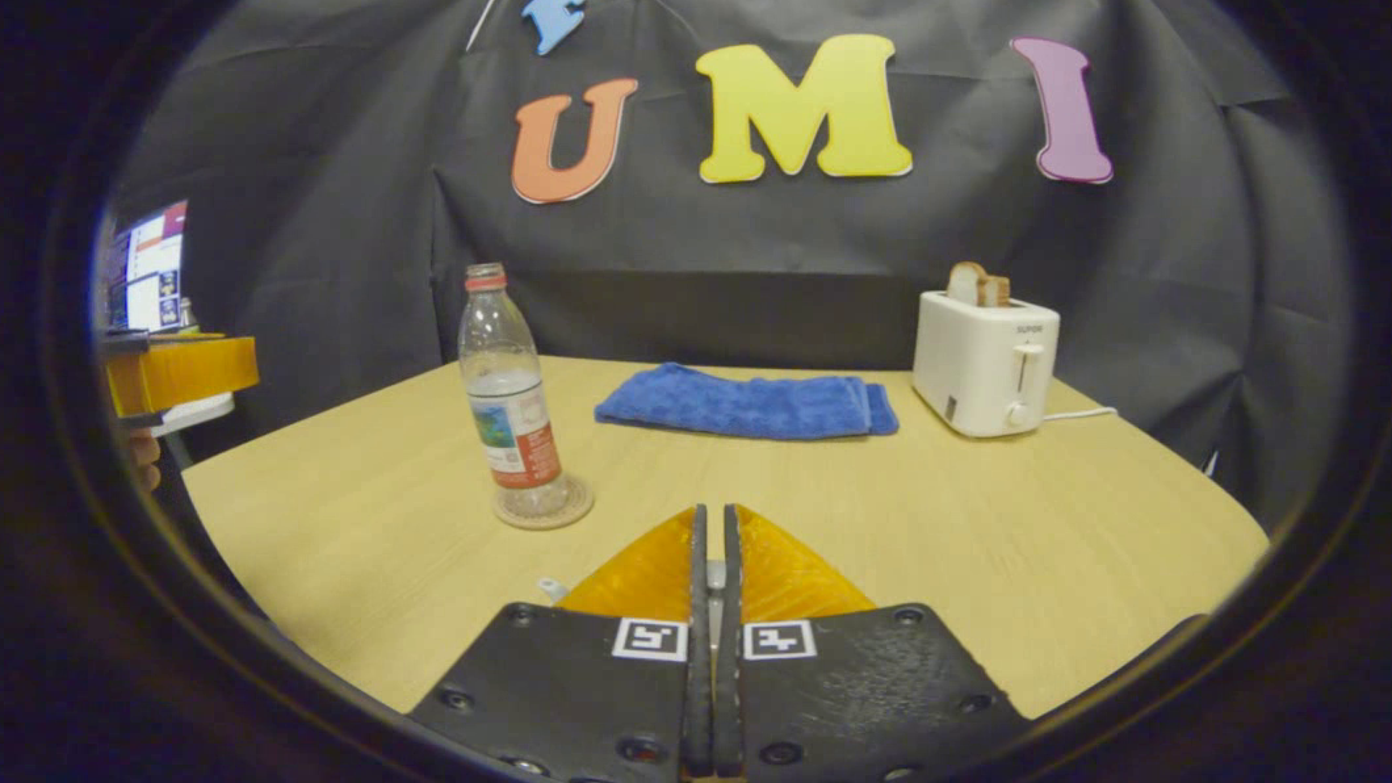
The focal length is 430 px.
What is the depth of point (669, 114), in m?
0.74
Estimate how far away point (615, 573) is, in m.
0.10
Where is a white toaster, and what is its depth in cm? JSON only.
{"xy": [984, 363], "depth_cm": 41.3}
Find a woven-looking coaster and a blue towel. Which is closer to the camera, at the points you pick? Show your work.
Woven-looking coaster: pixel (581, 501), depth ≈ 34.7 cm
Blue towel: pixel (785, 409), depth ≈ 52.3 cm
Compare the depths: 34.7 < 52.3
Answer: woven-looking coaster
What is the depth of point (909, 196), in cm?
60.5
